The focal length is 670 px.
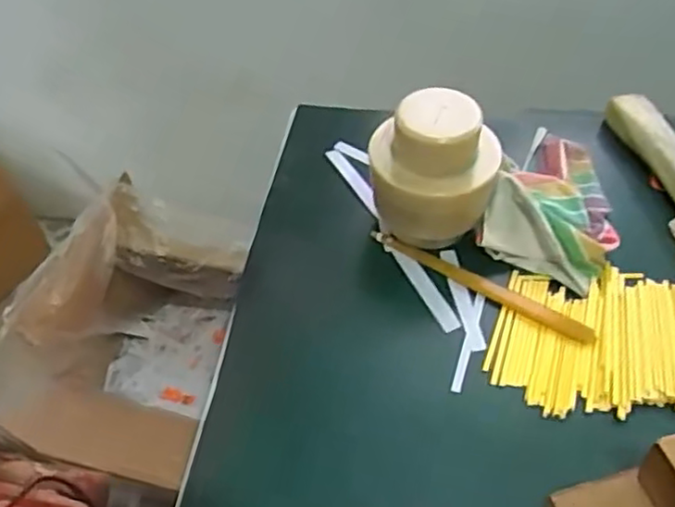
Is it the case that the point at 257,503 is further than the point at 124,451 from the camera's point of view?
No

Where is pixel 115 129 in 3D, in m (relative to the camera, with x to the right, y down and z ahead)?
(-0.473, -0.263, 1.426)

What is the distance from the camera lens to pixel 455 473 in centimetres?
48.3

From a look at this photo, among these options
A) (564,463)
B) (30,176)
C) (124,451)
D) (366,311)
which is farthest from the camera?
(30,176)

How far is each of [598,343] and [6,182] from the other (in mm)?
1171

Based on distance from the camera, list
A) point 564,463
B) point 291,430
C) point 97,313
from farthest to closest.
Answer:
point 97,313 > point 291,430 > point 564,463

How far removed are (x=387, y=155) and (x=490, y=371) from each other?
0.649ft

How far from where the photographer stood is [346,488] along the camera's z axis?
490 millimetres

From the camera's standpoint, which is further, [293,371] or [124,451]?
[124,451]

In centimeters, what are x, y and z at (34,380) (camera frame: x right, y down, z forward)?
(-46.6, 19.6, 103.1)

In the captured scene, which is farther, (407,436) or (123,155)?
(123,155)

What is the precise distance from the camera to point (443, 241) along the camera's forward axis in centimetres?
60.1

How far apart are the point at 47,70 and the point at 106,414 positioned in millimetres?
736

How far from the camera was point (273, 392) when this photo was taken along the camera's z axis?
53.8cm

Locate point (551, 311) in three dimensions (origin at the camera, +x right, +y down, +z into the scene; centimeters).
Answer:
(17.9, 4.8, 56.1)

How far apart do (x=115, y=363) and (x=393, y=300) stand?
2.496 feet

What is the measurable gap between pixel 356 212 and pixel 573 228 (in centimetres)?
19.9

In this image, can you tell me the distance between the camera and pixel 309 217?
649 mm

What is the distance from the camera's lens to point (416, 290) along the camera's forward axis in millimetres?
590

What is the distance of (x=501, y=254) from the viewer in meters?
0.60

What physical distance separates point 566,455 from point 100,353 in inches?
34.36

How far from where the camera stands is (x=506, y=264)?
0.61 m

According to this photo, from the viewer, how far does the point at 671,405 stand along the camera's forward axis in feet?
1.67
